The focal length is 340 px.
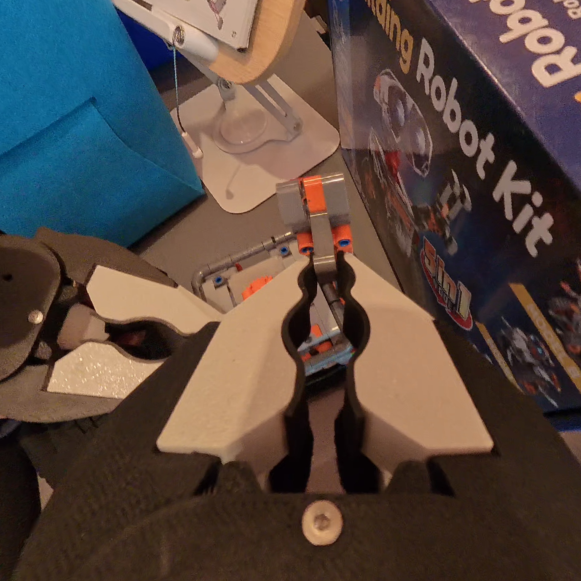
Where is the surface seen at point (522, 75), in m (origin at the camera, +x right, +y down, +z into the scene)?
(0.075, -0.069, 0.100)

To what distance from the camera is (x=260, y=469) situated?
73 mm

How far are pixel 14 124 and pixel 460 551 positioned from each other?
1.133ft

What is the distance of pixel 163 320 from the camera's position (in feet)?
0.613

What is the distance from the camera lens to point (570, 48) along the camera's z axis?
0.098 meters

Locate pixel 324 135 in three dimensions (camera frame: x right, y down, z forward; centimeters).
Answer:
(4.6, -19.1, 41.1)

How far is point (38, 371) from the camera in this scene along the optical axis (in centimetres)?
17.4

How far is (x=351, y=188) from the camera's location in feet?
1.243

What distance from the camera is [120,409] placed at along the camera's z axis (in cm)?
7.4

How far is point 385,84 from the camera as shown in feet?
0.626

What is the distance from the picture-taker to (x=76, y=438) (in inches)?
12.32

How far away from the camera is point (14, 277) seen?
17.8 centimetres

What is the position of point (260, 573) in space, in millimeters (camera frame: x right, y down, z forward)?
(-3, 37, 45)
